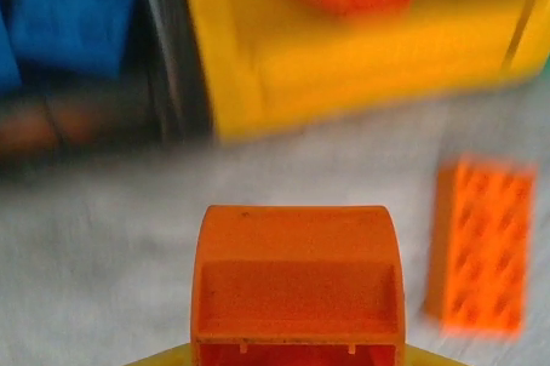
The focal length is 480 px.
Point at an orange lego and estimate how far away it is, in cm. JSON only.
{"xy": [298, 301], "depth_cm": 7.3}
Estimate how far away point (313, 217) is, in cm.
8.4
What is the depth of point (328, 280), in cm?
7.3
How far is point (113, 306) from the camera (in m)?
0.176
